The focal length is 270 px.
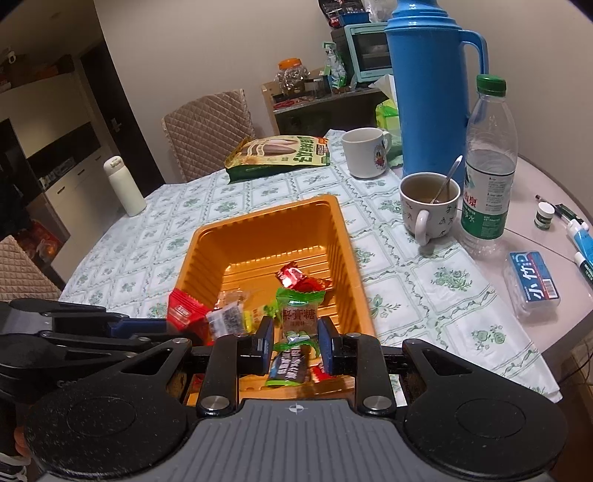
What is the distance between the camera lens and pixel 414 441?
1.65 inches

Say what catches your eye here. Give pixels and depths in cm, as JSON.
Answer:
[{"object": "white flask", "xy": [124, 187], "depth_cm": 66.3}, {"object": "green candy packet", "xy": [299, 315], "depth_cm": 14.0}]

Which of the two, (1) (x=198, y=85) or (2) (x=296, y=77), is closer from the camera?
(2) (x=296, y=77)

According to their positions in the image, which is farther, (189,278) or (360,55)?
(360,55)

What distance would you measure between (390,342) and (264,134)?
1.451 meters

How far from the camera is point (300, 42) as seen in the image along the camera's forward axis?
1.119m

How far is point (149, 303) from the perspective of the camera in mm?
404

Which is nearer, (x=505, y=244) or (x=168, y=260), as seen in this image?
(x=505, y=244)

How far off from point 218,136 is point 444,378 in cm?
136.4

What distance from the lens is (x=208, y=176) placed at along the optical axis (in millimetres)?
760

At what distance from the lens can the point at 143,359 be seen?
7.3 cm

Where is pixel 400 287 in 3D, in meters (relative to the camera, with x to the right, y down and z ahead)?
(0.122, 0.036, 0.307)

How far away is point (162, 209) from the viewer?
67.2cm

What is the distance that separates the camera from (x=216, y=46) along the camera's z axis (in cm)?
108.3

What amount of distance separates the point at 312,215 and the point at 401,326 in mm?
192

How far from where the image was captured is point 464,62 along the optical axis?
0.275 metres

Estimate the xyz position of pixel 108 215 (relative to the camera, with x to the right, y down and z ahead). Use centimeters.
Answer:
(-200.7, -43.9, 244.3)

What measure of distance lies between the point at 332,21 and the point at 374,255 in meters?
1.311
